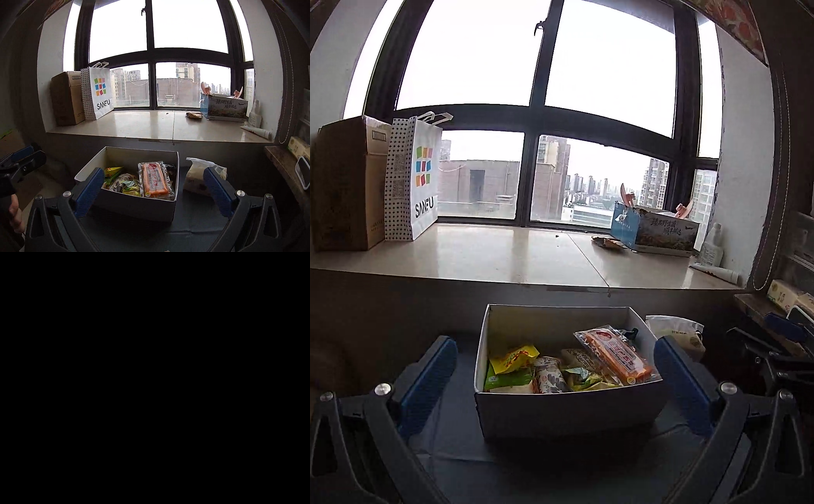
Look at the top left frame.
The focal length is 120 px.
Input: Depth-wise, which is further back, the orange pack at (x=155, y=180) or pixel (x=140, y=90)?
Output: pixel (x=140, y=90)
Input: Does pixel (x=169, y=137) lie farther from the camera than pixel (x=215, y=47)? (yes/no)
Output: no
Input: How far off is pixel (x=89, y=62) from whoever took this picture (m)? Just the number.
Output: 0.95
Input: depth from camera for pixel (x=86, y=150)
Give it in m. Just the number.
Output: 0.59
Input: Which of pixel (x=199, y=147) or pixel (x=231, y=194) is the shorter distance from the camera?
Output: pixel (x=231, y=194)
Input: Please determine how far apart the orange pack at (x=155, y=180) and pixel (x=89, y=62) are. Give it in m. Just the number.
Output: 1.27
